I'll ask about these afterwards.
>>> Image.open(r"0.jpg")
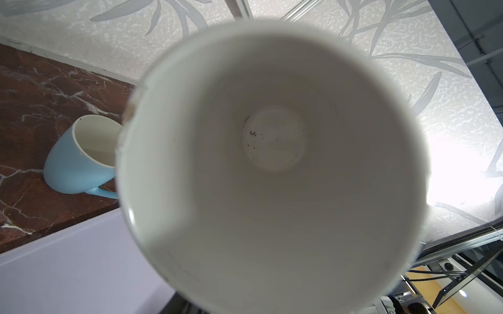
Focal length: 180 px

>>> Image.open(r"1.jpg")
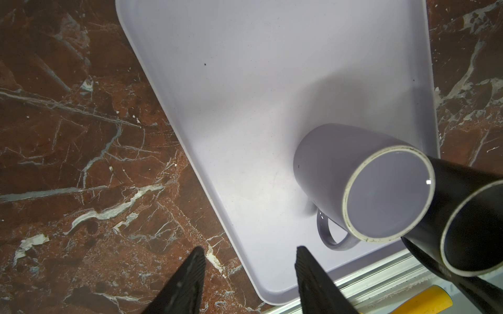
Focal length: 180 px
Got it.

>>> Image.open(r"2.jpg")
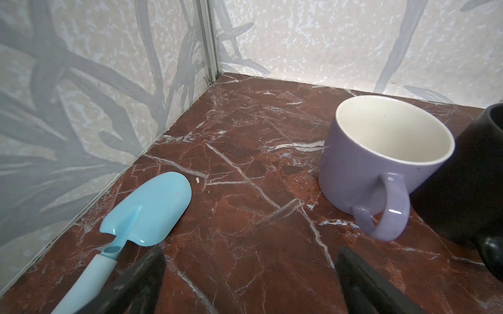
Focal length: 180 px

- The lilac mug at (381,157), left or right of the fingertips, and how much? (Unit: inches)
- Right: 3.8in
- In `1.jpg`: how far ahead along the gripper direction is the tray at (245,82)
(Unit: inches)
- Around 5.3in
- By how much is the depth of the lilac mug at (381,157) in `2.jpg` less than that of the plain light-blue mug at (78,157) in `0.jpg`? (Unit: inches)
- 3.6in
